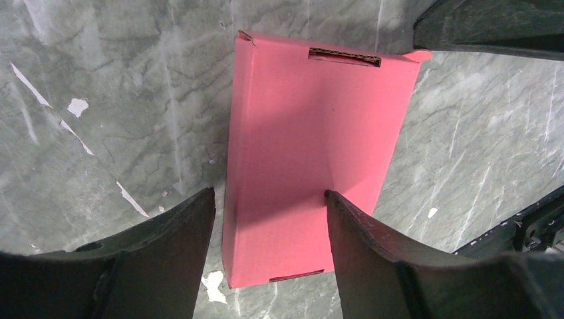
> How far to go forward till I'm level with the box at pixel (322, 94), in millimeters?
18 millimetres
> From the wrist camera view, is the box at pixel (322, 94) on the gripper's left side? Answer yes or no.
No
